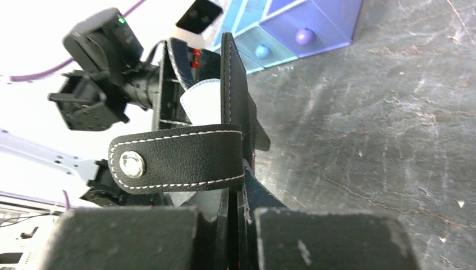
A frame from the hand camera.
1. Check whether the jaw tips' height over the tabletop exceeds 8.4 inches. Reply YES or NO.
NO
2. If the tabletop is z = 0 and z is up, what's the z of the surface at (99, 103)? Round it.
Relative to the tabletop, the height of the surface at (99, 103) is 7 inches.
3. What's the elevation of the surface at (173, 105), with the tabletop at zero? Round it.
The surface at (173, 105) is 5 inches above the tabletop.
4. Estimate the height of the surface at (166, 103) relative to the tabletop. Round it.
Measured up from the tabletop, the surface at (166, 103) is at 6 inches.
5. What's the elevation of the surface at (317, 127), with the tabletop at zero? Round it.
Measured up from the tabletop, the surface at (317, 127) is at 0 inches.
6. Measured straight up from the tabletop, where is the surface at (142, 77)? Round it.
Measured up from the tabletop, the surface at (142, 77) is at 6 inches.
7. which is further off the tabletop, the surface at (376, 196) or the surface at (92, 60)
The one that's higher is the surface at (92, 60).
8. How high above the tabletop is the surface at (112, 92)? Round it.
Measured up from the tabletop, the surface at (112, 92) is at 7 inches.
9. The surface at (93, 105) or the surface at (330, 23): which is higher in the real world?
The one that's higher is the surface at (93, 105).
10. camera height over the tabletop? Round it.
The camera is 8 inches above the tabletop.
